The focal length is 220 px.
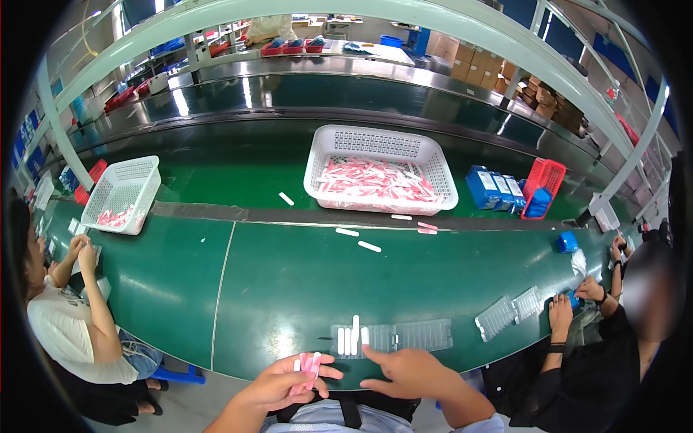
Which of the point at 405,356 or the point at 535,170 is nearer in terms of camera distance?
the point at 405,356

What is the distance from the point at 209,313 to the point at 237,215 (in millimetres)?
241

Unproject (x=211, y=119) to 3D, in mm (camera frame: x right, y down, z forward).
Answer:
(-573, -370, 745)

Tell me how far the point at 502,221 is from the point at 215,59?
6.582 ft

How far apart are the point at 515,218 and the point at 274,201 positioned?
734mm

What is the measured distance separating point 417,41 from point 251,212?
16.784ft

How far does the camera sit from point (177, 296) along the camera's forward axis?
0.35m

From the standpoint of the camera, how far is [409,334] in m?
0.36

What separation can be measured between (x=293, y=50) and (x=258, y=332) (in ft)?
5.58

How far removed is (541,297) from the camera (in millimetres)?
416

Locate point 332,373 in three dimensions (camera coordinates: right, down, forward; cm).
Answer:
(-2.5, 24.7, 26.4)

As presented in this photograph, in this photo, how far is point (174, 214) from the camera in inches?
18.31

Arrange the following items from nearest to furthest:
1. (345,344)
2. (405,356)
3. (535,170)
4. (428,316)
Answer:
1. (405,356)
2. (345,344)
3. (428,316)
4. (535,170)

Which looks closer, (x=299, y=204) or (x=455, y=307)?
(x=455, y=307)

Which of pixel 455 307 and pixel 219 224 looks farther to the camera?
pixel 219 224

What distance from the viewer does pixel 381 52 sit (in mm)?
1520

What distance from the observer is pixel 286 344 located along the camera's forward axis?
0.34 metres

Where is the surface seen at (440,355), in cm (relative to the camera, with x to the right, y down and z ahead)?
(17.8, 28.7, 33.7)

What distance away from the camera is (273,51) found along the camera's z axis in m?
1.28

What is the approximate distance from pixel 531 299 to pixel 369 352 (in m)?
0.47

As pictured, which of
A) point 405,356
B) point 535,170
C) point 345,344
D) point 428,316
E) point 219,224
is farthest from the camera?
point 535,170

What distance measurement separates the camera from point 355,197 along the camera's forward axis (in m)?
0.51

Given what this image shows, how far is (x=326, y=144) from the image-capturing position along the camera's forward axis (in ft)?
2.04
